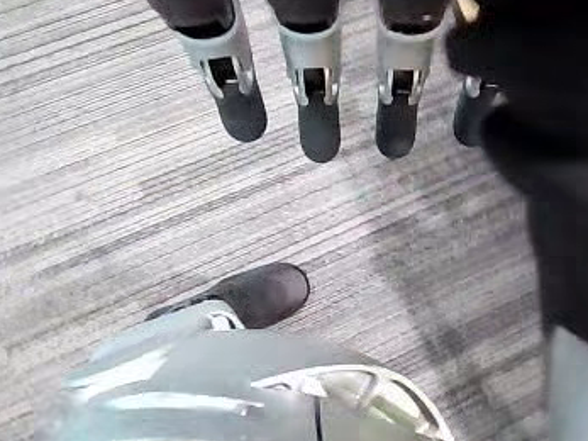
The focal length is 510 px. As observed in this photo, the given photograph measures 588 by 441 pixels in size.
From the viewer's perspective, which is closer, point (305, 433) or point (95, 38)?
point (305, 433)

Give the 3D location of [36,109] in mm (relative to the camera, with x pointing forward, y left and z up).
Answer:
(679, 298, 127)

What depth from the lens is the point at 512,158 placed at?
0.06 metres

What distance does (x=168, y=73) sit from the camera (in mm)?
687

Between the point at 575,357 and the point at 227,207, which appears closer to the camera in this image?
the point at 575,357

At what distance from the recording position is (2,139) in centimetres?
67.0

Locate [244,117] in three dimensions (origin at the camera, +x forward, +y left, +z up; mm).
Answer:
(183, 16, 34)

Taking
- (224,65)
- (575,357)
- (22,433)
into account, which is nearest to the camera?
(575,357)

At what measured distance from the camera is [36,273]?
63.9cm

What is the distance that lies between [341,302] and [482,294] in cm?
18.3

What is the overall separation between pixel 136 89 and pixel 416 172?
0.36m

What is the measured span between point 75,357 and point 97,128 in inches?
10.65

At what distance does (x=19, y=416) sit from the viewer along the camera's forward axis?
2.001 feet

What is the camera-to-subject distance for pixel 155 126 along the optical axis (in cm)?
67.2

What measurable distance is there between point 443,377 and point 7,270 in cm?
52.7

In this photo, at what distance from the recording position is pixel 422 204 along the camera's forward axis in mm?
649

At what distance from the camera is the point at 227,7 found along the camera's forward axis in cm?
13.3

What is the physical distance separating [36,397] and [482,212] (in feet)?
1.88

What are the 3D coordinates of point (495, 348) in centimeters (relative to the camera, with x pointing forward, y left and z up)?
(61.6, -25.8, -16.4)

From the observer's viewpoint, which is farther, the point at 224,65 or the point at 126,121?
the point at 126,121

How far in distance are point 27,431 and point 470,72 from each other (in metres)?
0.68

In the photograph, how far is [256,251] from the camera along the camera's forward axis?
64.0 centimetres

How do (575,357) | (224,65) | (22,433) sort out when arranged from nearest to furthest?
(575,357) < (224,65) < (22,433)
